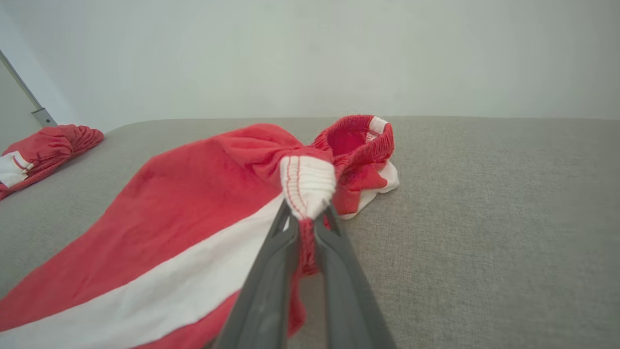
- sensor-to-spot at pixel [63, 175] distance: 39.4 centimetres
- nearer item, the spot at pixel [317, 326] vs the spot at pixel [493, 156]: the spot at pixel [317, 326]
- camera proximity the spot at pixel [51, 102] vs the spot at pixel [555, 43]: the spot at pixel [555, 43]
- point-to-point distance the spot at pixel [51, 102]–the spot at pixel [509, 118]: 139.0 centimetres
